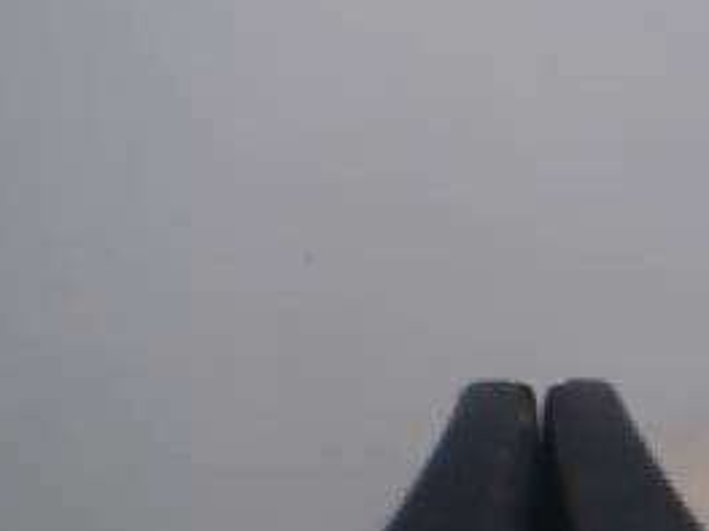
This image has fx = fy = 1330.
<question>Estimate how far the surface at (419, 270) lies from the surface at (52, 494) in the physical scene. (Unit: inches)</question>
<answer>9.9</answer>
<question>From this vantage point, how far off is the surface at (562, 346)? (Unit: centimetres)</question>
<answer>71.3</answer>
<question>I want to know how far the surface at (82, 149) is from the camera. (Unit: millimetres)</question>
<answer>715</answer>
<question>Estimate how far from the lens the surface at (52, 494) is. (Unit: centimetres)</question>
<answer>80.0</answer>
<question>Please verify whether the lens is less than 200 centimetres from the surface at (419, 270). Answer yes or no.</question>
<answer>Yes.</answer>
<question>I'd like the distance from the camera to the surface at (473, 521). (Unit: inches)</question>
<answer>3.6</answer>
